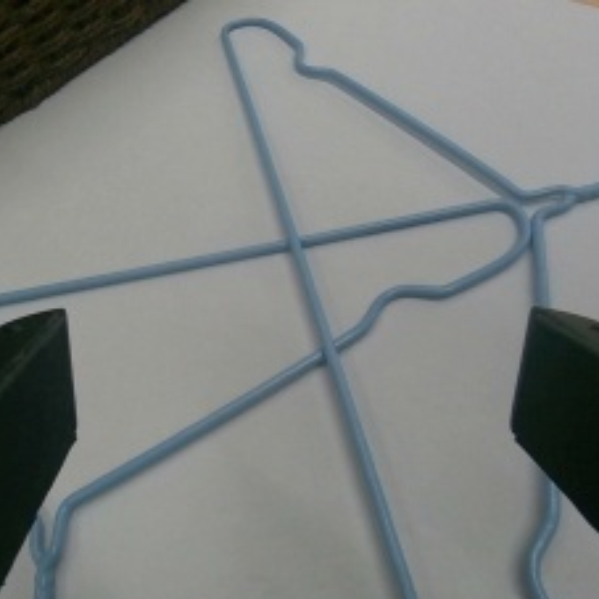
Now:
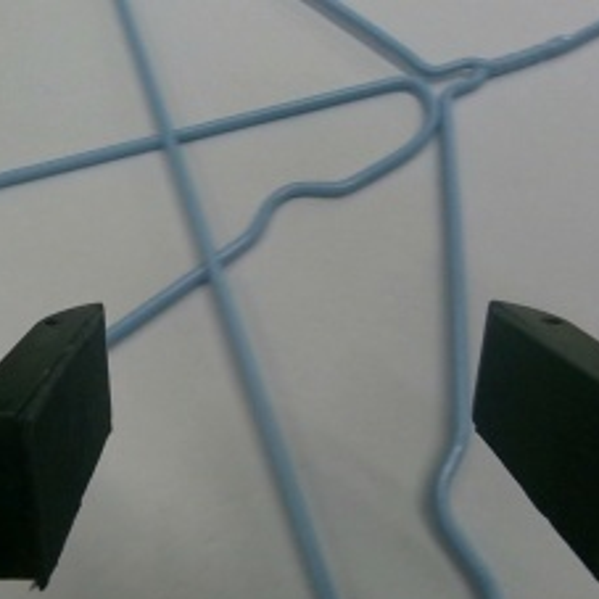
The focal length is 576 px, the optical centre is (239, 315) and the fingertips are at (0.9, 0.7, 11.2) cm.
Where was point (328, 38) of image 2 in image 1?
[432, 165]
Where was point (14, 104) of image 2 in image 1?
[164, 210]
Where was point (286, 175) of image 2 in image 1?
[394, 279]
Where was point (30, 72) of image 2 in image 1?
[178, 185]
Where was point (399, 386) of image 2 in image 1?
[494, 466]
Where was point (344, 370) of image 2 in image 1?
[444, 449]
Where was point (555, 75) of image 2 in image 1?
out of view
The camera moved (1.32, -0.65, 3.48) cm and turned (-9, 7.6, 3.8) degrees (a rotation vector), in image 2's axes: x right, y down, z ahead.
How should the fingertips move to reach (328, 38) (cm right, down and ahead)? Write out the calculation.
Same point in image 1: (432, 165)
Lens distortion: small
Corrected for the turn = (432, 165) rotated by (9, -7.6, -3.8) degrees = (345, 60)
Parallax in y = 60 - 38 = 22 px
Pixels from centre = 60 - 315 = -255 px
Depth = (focal length × move down - pixels from centre × move ahead) / parallax = (576 × (-0.65) - (-255) × 3.48) / 22 = (-374.4 - (-887.4)) / 22 = 513 / 22 = 23.3 cm
Right of the camera = (x - centre x) × depth / focal length = (328 - 239) × 23.3 / 576 = 3.6 cm
Down from the camera = (y - centre y) × depth / focal length = (38 - 315) × 23.3 / 576 = -11.2 cm
Offset = (right, down, depth) - fingertips = (3.6, -11.2, 23.3) - (0.9, 0.7, 11.2) = (2.7, -11.9, 12.1) cm
Between the fingers? no
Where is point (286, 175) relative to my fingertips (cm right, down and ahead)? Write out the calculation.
Same point in image 1: (394, 279)
Lens distortion: small
Corrected for the turn = (394, 279) rotated by (9, -7.6, -3.8) degrees = (311, 181)
Parallax in x = 311 - 286 = 25 px
Pixels from centre = 311 - 239 = 72 px
Depth = (focal length × move right - pixels from centre × move ahead) / parallax = (576 × 1.32 - 72 × 3.48) / 25 = (760.32 - 250.56) / 25 = 509.76 / 25 = 20.4 cm
Right of the camera = (x - centre x) × depth / focal length = (286 - 239) × 20.4 / 576 = 1.7 cm
Down from the camera = (y - centre y) × depth / focal length = (175 - 315) × 20.4 / 576 = -5.0 cm
Offset = (right, down, depth) - fingertips = (1.7, -5.0, 20.4) - (0.9, 0.7, 11.2) = (0.8, -5.7, 9.2) cm
Between the fingers? no
